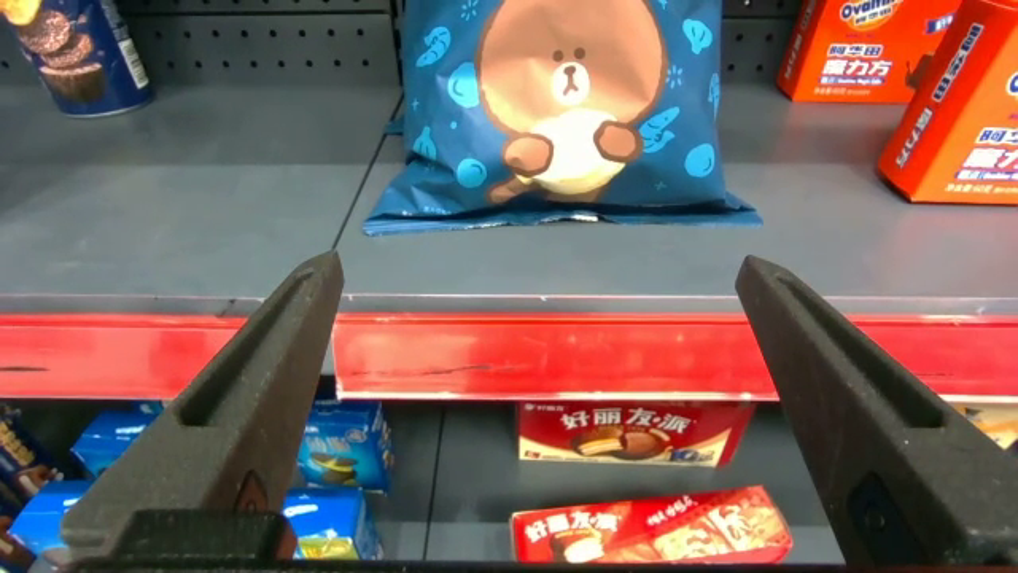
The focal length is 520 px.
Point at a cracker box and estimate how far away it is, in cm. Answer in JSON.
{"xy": [638, 432], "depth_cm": 57.8}
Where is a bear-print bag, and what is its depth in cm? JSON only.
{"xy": [563, 101], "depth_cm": 23.9}
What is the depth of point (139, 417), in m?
0.55
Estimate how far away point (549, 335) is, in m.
0.23
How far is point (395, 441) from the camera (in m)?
0.63
